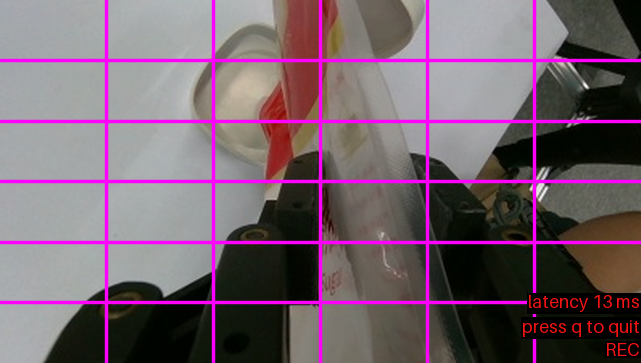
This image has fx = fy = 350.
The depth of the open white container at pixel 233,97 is 9 inches.
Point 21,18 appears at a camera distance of 10 inches.
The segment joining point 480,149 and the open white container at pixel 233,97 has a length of 11 inches.
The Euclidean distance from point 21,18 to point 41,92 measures 2 inches.
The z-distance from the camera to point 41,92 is 10 inches.
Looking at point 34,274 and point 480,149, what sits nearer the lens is point 34,274.
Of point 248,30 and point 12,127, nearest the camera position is point 248,30.
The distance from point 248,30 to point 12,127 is 7 inches.
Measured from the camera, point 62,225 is 10 inches away.
